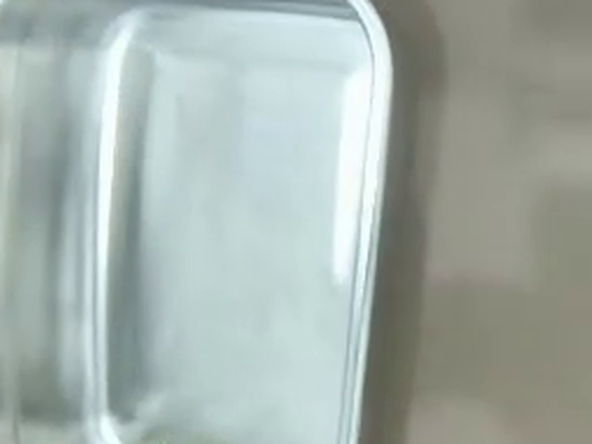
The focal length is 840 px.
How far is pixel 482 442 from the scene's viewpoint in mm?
252

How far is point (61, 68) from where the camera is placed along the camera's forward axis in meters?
0.263

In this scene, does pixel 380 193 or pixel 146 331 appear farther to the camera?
pixel 146 331

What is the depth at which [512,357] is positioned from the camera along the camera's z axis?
244 mm

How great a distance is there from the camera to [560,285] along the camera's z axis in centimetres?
23.6

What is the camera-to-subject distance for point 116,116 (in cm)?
28.4

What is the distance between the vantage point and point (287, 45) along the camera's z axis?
258 mm

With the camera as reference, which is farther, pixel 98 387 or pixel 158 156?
pixel 98 387

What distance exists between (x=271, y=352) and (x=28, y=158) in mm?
101

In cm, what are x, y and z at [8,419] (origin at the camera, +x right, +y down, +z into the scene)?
(-9.9, 6.4, 26.8)

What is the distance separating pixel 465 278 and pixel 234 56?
0.100 m

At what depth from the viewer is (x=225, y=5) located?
0.263 m

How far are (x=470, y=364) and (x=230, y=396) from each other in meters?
0.085

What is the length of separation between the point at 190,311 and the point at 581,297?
0.129m

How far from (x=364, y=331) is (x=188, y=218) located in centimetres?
7.2

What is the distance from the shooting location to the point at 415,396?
25.8 centimetres

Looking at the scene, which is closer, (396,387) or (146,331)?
(396,387)

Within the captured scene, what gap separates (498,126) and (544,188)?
2.2 centimetres

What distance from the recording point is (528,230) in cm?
23.7

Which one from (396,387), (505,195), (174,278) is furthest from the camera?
(174,278)

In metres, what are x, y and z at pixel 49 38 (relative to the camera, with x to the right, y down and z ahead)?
(-0.078, -0.057, 0.251)

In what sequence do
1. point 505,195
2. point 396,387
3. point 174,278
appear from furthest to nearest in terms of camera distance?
point 174,278
point 396,387
point 505,195

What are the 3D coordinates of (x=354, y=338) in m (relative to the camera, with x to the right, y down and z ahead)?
(0.017, 0.035, 0.248)
